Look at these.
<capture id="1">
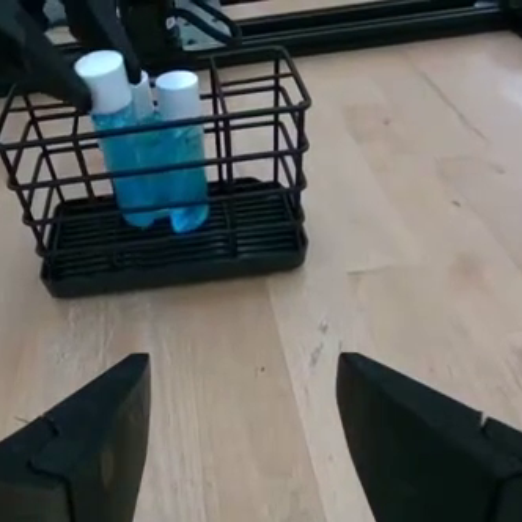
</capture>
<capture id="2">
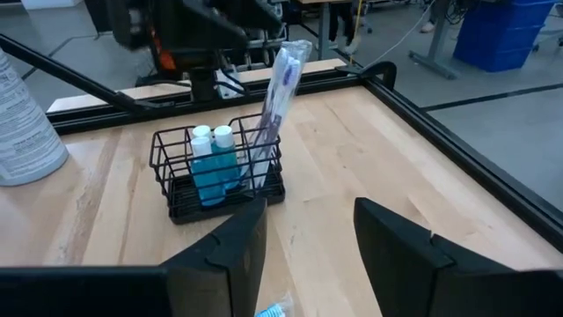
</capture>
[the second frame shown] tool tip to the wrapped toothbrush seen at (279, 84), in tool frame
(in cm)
1.5 cm to the left, 2.3 cm up and 23.4 cm forward
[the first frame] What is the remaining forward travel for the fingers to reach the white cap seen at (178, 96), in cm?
17.8 cm
